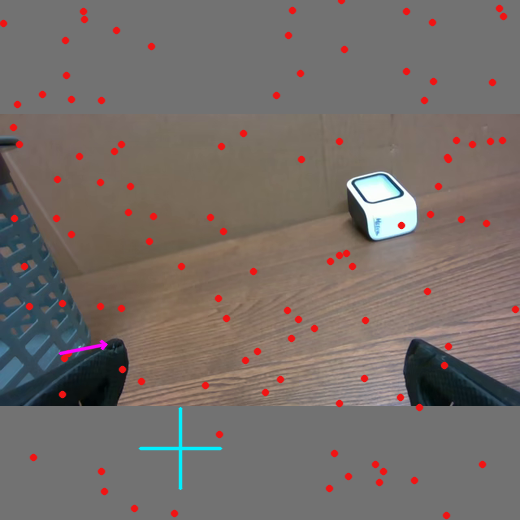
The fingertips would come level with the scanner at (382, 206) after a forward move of 377 mm.
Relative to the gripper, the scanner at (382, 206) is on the right.
